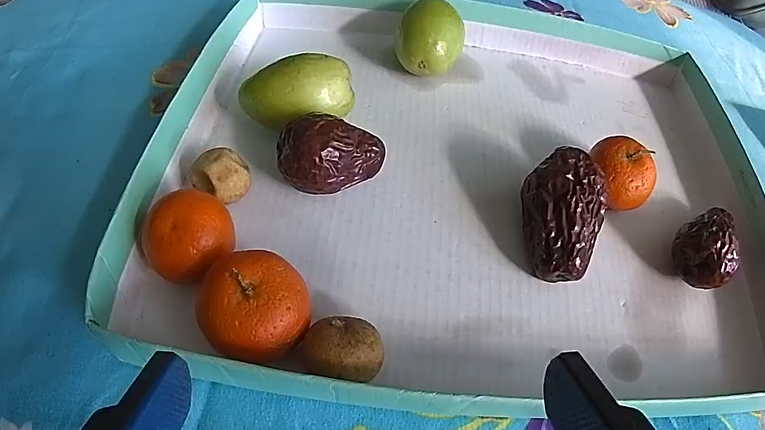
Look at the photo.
**In this image, would the dark wrinkled date at (x=331, y=152) be right or left of the small orange at (x=623, y=171)?**
left

**If the brown kiwi-like fruit at (x=342, y=349) stays put, which way does the small orange at (x=623, y=171) go to reach it, right or left?**
left

**For the brown kiwi-like fruit at (x=342, y=349) to reach the small orange at (x=623, y=171), which vertical direction in the image does it need to move?**
up

**Is the width of the brown kiwi-like fruit at (x=342, y=349) shorter than 6.5 centimetres? (yes/no)**
Yes

**The brown kiwi-like fruit at (x=342, y=349) stays where it is. Does the dark wrinkled date at (x=331, y=152) need to move up or down in the image to get there?**
down

